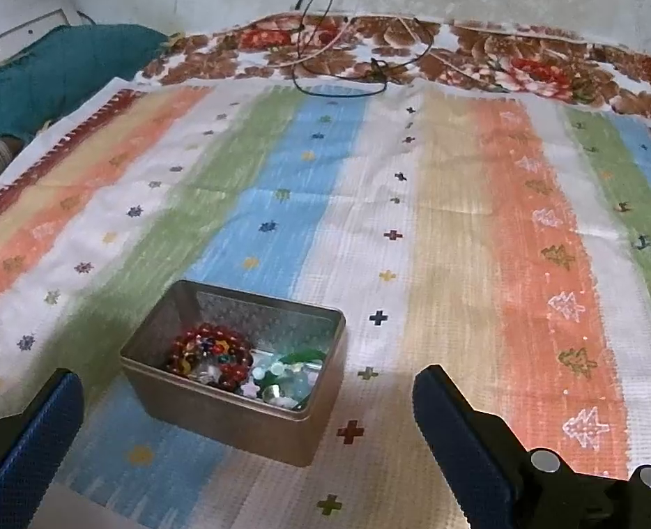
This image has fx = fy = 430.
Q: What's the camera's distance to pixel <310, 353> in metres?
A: ~0.329 meters
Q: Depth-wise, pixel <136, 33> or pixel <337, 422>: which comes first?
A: pixel <337, 422>
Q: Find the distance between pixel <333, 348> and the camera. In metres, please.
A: ~0.276 meters
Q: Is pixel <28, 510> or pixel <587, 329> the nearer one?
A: pixel <28, 510>
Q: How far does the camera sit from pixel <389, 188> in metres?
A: ~0.520 meters
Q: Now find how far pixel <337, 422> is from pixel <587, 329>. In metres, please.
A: ~0.252 meters
